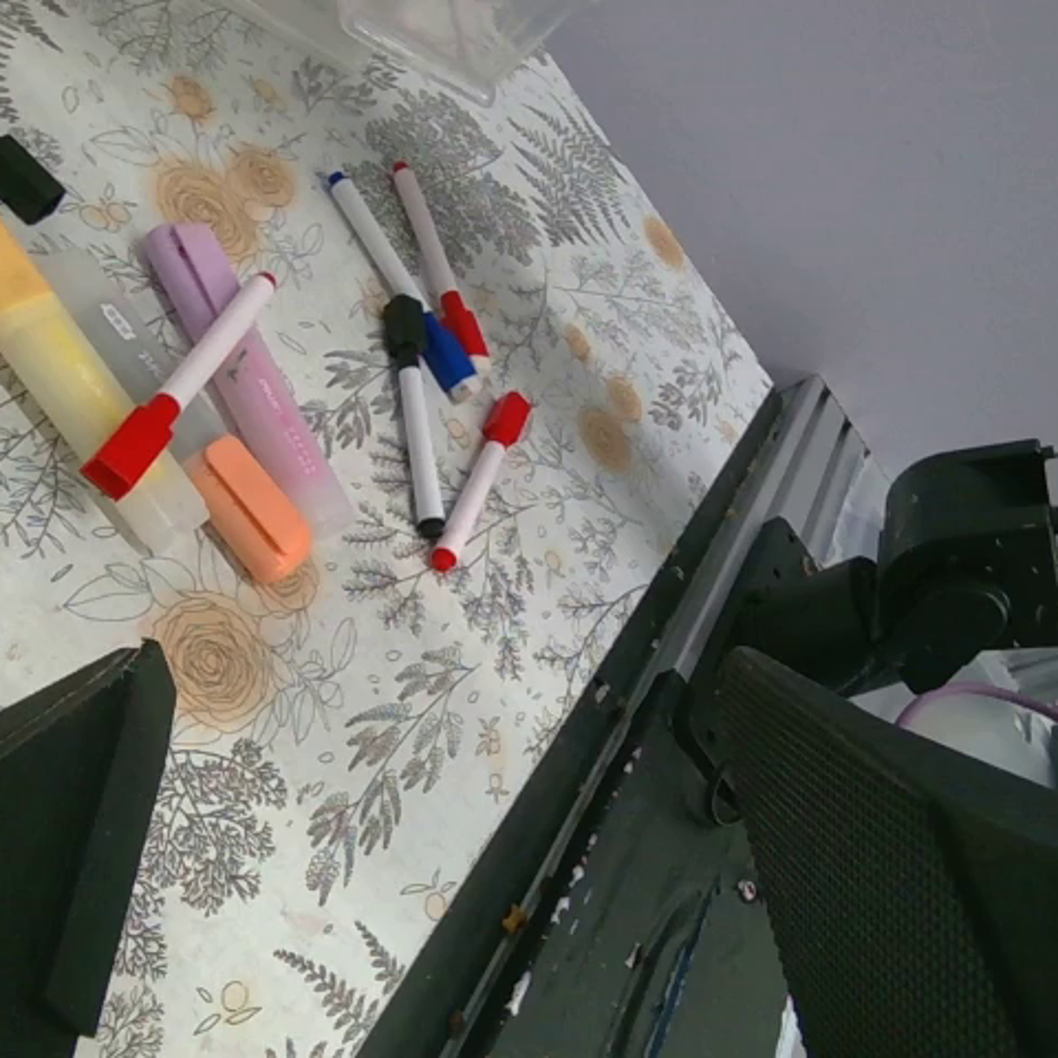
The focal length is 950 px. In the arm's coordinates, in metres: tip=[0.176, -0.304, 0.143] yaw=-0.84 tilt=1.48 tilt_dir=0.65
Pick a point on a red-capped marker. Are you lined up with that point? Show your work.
Red-capped marker: pixel (508, 413)
Going straight down, the gripper lands at: (89, 835)
Error right in the picture ≈ 0.136 m
Error up in the picture ≈ 0.202 m
Picture right, in the arm's axes = (cos(yaw), sin(yaw)) = (cos(-0.84), sin(-0.84)) = (0.667, -0.745)
Picture up, in the arm's axes = (-sin(yaw), cos(yaw)) = (0.745, 0.667)
Move = error right × picture right + error up × picture up = 0.136 × (0.667, -0.745) + 0.202 × (0.745, 0.667) = (0.241, 0.033) m
New position = tip + move = (0.176, -0.304) + (0.241, 0.033) = (0.417, -0.271) m
Distance to move = √(0.241² + 0.033²) = 0.243 m
Lined up (within 0.02 m)? 0.243 ≥ 0.02, so no
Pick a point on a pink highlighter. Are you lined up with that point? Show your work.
Pink highlighter: pixel (184, 252)
Going straight down, the gripper lands at: (89, 835)
Error right in the picture ≈ -0.016 m, ignoring height (the point only appears right of the landing spot because of the viewpoint)
Error up in the picture ≈ 0.183 m
Picture right, in the arm's axes = (cos(yaw), sin(yaw)) = (cos(-0.84), sin(-0.84)) = (0.667, -0.745)
Picture up, in the arm's axes = (-sin(yaw), cos(yaw)) = (0.745, 0.667)
Move = error right × picture right + error up × picture up = -0.016 × (0.667, -0.745) + 0.183 × (0.745, 0.667) = (0.126, 0.134) m
New position = tip + move = (0.176, -0.304) + (0.126, 0.134) = (0.302, -0.170) m
Distance to move = √(0.126² + 0.134²) = 0.184 m
Lined up (within 0.02 m)? 0.184 ≥ 0.02, so no
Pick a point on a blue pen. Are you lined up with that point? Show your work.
Blue pen: pixel (450, 364)
Going straight down, the gripper lands at: (89, 835)
Error right in the picture ≈ 0.104 m
Error up in the picture ≈ 0.212 m
Picture right, in the arm's axes = (cos(yaw), sin(yaw)) = (cos(-0.84), sin(-0.84)) = (0.667, -0.745)
Picture up, in the arm's axes = (-sin(yaw), cos(yaw)) = (0.745, 0.667)
Move = error right × picture right + error up × picture up = 0.104 × (0.667, -0.745) + 0.212 × (0.745, 0.667) = (0.227, 0.064) m
New position = tip + move = (0.176, -0.304) + (0.227, 0.064) = (0.403, -0.240) m
Distance to move = √(0.227² + 0.064²) = 0.236 m
Lined up (within 0.02 m)? 0.236 ≥ 0.02, so no
